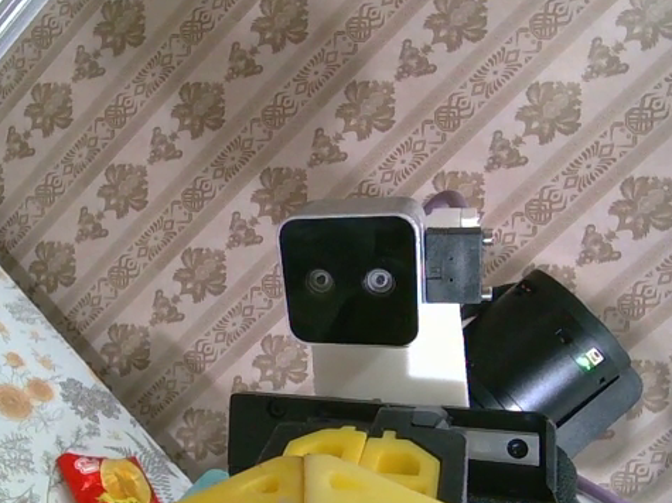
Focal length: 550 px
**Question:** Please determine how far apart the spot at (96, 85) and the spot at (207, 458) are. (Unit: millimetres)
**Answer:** 472 millimetres

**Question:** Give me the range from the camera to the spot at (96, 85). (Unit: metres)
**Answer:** 0.656 metres

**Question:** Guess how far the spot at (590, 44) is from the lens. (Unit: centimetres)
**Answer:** 60.8 centimetres

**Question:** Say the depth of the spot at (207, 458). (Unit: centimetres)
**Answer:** 64.6 centimetres

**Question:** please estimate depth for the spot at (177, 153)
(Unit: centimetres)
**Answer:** 64.8 centimetres

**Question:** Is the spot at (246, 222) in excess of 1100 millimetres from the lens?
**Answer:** No

